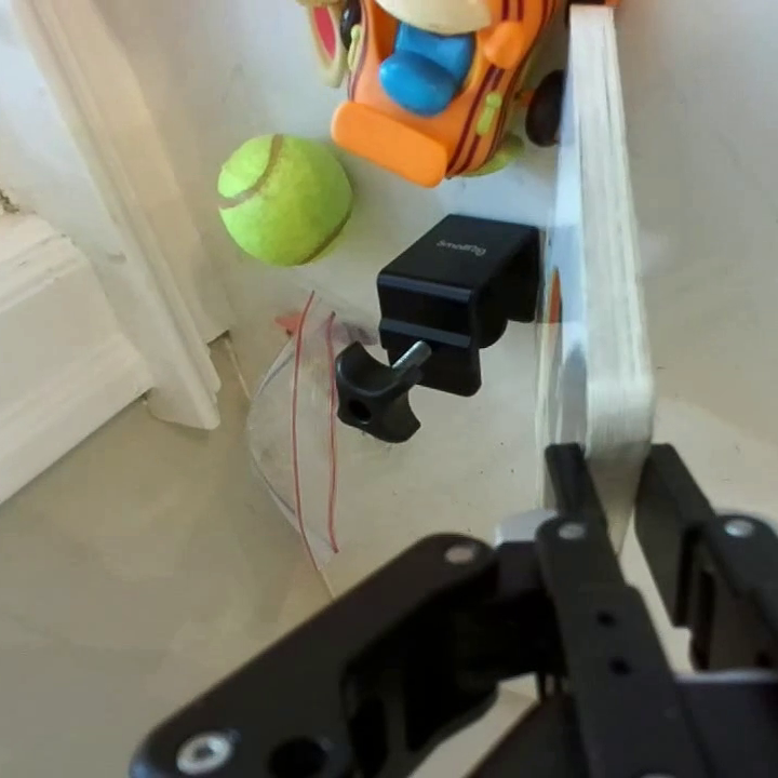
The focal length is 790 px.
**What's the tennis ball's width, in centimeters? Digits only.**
6.4

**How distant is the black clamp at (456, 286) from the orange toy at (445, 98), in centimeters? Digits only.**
7.6

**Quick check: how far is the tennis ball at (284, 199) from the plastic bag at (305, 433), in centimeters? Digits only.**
12.0

